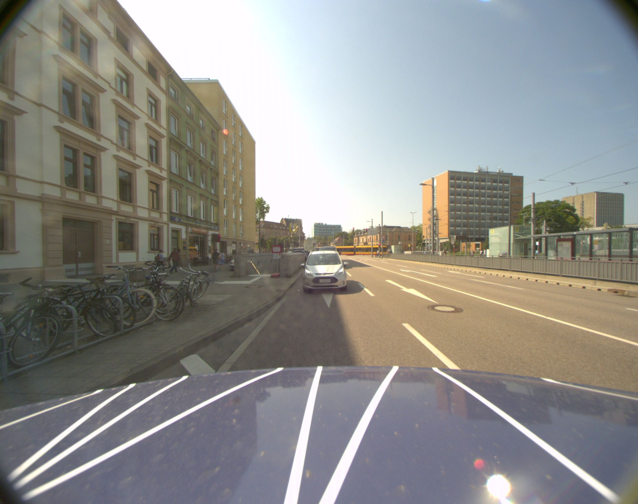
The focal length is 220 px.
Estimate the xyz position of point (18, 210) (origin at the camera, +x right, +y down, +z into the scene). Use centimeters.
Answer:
(-1306, -192, 968)

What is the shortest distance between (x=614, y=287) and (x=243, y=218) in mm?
37682

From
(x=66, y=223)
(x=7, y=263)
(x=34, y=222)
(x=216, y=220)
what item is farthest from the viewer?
(x=216, y=220)

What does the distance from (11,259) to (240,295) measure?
10328 mm

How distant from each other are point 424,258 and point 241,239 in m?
26.4

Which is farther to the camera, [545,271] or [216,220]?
[216,220]

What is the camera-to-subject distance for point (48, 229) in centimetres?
1058

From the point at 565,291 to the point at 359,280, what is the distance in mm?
8174

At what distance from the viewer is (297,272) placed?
1592 centimetres

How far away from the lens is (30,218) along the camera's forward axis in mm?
10072

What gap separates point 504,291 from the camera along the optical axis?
871 cm

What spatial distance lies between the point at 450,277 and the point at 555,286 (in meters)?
4.22

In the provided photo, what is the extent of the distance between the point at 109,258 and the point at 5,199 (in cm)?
499

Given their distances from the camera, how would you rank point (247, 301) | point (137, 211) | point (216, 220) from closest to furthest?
point (247, 301), point (137, 211), point (216, 220)

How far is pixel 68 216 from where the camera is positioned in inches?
450

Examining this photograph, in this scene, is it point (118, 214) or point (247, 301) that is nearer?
point (247, 301)

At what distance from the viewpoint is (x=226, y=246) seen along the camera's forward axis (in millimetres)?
30563

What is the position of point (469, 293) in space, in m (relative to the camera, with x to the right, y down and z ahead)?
(5.45, 1.42, 8.16)

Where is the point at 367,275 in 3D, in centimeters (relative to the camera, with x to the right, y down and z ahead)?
(297, 134, 1407)

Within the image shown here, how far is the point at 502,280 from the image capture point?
12187 millimetres

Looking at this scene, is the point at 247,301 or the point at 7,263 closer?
the point at 247,301

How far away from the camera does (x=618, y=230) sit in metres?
15.3

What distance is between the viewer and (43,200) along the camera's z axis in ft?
33.7
